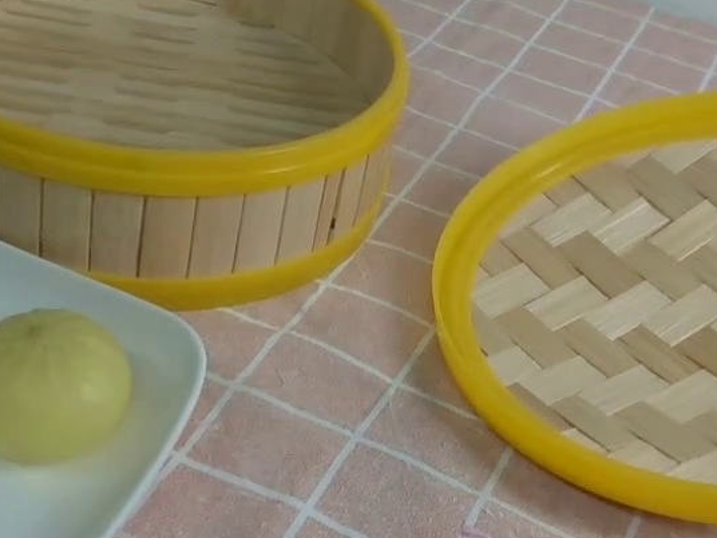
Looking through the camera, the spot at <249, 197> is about 449 mm away.
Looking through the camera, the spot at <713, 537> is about 417 mm away.
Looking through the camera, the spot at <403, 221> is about 546 mm away.
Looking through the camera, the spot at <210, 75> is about 570 mm away.
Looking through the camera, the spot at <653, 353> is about 474 mm away.
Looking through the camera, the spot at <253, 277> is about 472 mm away.
